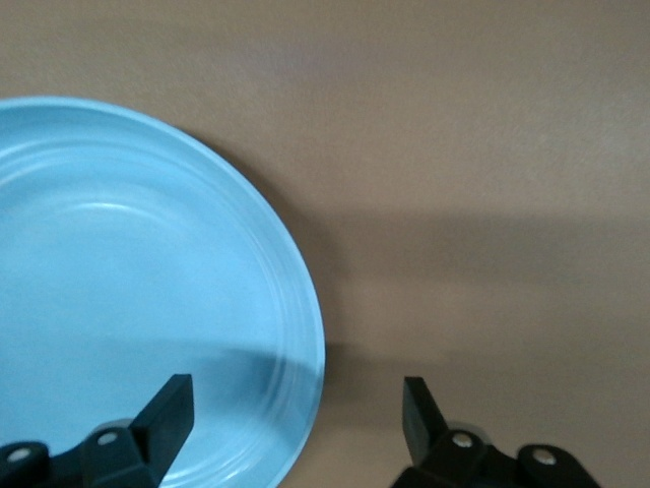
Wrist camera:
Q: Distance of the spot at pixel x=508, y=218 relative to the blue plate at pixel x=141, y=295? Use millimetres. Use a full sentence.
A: Between the blue plate at pixel x=141, y=295 and the spot at pixel x=508, y=218, the distance is 166 mm.
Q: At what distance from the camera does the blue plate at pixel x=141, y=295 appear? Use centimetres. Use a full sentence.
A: From where the picture was taken, the blue plate at pixel x=141, y=295 is about 17.3 cm away.
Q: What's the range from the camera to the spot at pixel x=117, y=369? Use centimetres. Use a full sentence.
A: In camera coordinates, the spot at pixel x=117, y=369 has a depth of 17.9 cm.
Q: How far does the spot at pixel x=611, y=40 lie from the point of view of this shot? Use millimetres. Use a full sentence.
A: The spot at pixel x=611, y=40 lies at roughly 161 mm from the camera.
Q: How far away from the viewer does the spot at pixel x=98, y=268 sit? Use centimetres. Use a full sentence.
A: Seen from the camera, the spot at pixel x=98, y=268 lies at a depth of 17.1 cm.
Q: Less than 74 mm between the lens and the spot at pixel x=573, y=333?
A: No
